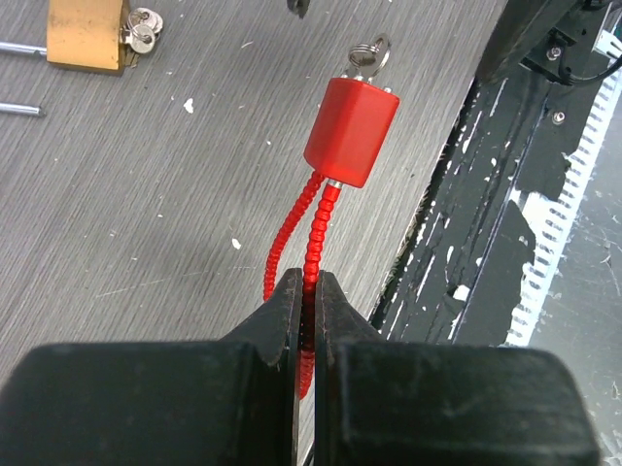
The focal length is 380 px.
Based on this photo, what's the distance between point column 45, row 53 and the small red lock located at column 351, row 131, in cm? Around 25.3 cm.
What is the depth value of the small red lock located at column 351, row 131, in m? About 0.114 m from the camera.
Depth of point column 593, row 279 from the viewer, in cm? 33.0 cm or so.
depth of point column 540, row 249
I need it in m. Around 0.322 m.
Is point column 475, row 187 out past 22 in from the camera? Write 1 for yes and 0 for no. 0
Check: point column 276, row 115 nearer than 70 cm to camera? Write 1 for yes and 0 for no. 1
